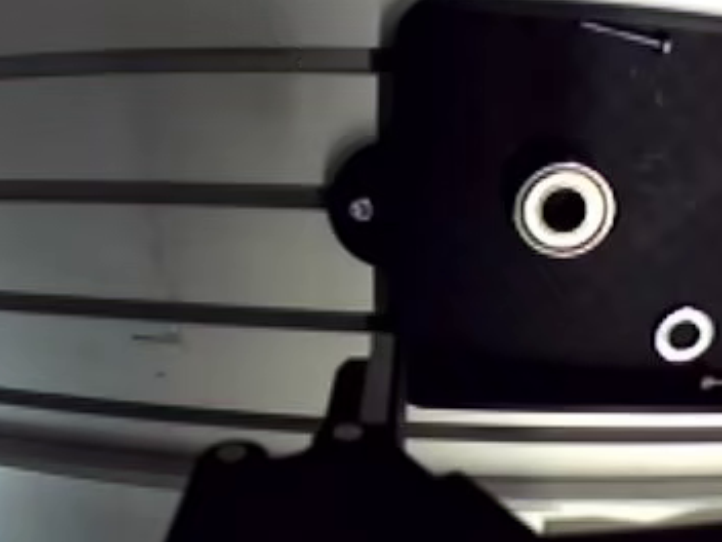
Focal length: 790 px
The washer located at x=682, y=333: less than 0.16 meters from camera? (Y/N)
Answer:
N
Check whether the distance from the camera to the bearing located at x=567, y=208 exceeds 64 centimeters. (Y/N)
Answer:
N
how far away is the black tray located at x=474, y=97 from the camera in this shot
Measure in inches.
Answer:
It's roughly 10.1 inches from the lens.
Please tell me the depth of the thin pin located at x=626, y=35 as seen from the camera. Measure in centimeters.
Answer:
The camera is 23.9 centimeters from the thin pin located at x=626, y=35.
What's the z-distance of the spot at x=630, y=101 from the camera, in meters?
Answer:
The camera is 0.253 meters from the spot at x=630, y=101.
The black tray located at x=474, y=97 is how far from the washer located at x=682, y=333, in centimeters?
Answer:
12.2 centimeters or so.
